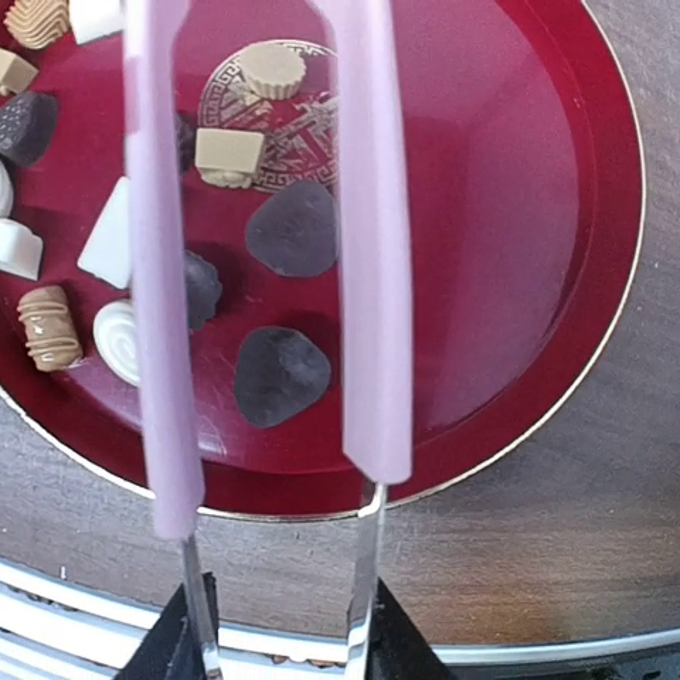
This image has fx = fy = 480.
Q: From this photo, how wide is the dark chocolate located at x=282, y=378?
A: 1.3 inches.
Q: distance the red plate located at x=524, y=156 and the dark chocolate located at x=282, y=378
A: 5.5 inches.
